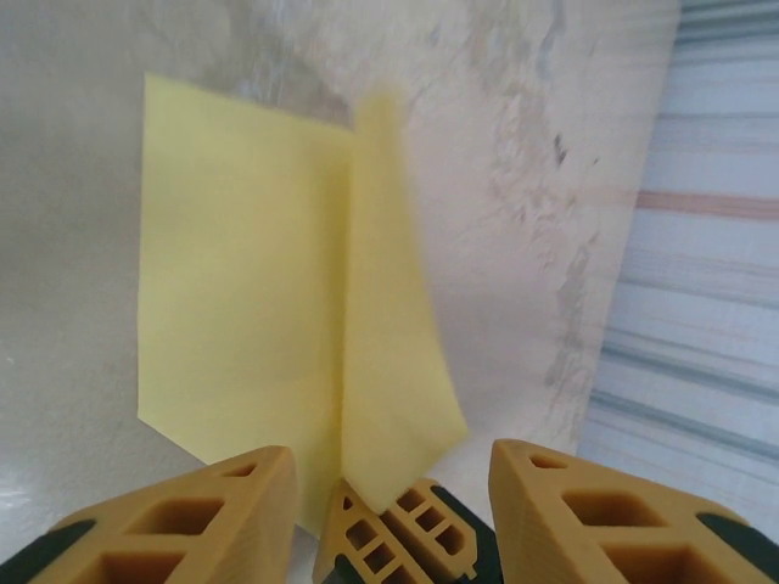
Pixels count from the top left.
the paper at <287, 327> along-axis offset from fingertips - 0.089 m
the paper at <287, 327> lateral displacement relative to the gripper - 0.039 m to the left
